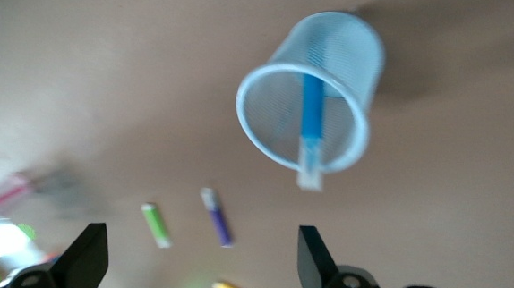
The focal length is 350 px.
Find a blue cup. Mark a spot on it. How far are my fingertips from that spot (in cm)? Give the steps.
Where the fingertips would meet: pixel (206, 235), depth ≈ 16.4 cm
Blue cup: pixel (343, 63), depth ≈ 28.9 cm
Forward = object depth - fingertip depth = 28.9 - 16.4 = 12.5 cm
Right of the fingertips ≈ 10.6 cm
Down from the fingertips ≈ -9.8 cm
Total distance = √(forward² + right² + down²) = √(12.5² + 10.6² + (-9.8)²) = 19.1 cm
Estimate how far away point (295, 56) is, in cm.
22.0
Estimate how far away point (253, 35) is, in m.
0.33
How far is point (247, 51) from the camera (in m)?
0.35
